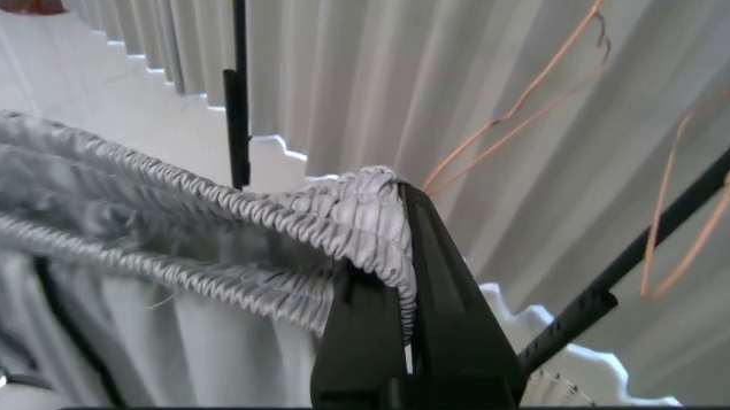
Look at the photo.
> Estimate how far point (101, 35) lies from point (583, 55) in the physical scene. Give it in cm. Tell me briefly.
About 261.5 cm, straight-line.
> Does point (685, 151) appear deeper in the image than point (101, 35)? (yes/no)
No
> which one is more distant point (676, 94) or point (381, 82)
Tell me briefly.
Point (381, 82) is further away.
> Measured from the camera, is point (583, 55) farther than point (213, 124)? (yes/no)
No
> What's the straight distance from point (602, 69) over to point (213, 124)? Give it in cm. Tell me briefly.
Somewhere around 162.7 cm.
